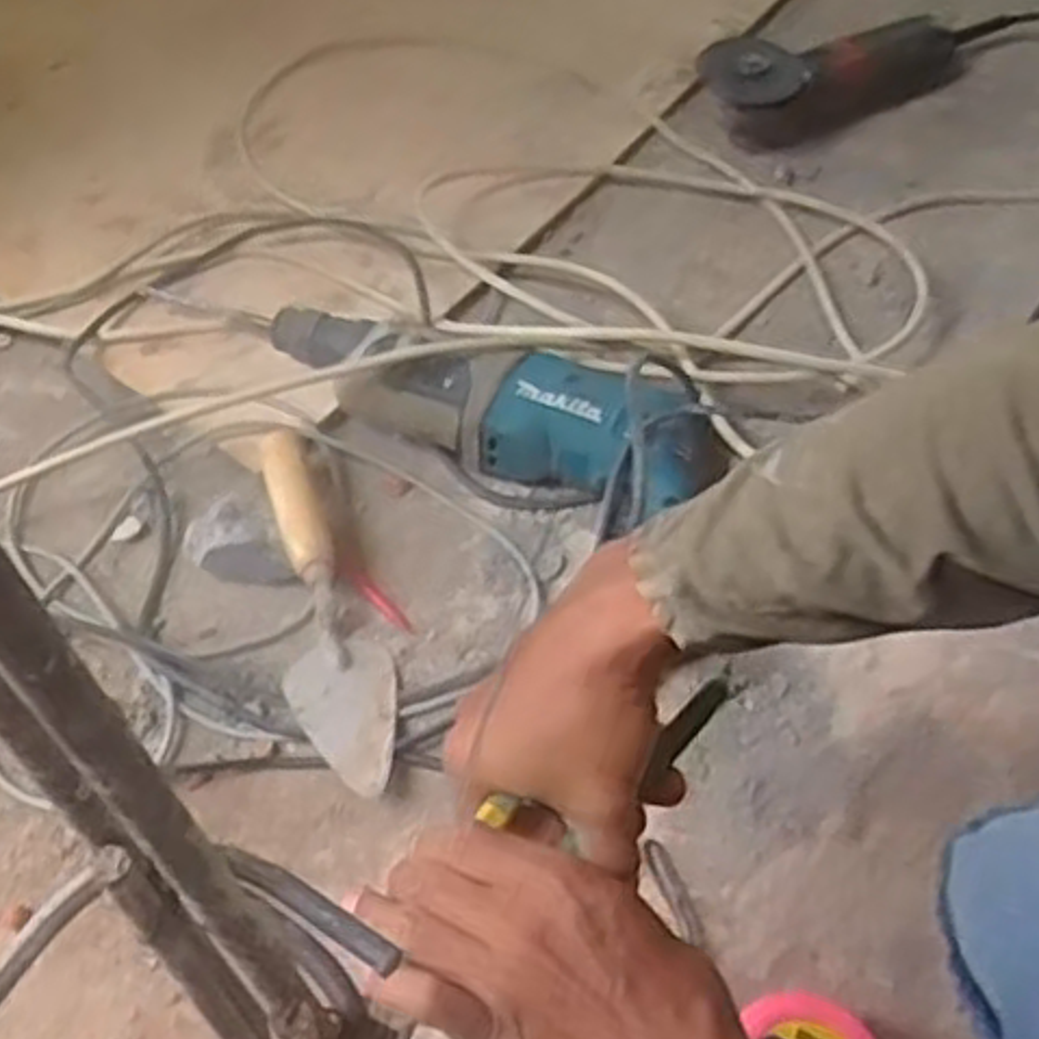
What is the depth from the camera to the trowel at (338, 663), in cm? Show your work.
Edge pixels: (308, 442), (345, 786)
Actual size across the view ~ 23.4 cm
Size in pixels = sqrt((345 - 308)**2 + (786 - 442)**2) = 346 px
Focal length ~ 1230 px
Depth = focal length * actual size / size in pixels = 1230 * 23.4 / 346 = 83.2 cm
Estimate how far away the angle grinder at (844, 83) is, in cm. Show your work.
Edge pixels: (702, 85), (960, 56)
Actual size across the view ~ 23.7 cm
Size in pixels = sqrt((960 - 702)**2 + (85 - 56)**2) = 260 px
Depth = focal length * actual size / size in pixels = 1230 * 23.7 / 260 = 112.1 cm
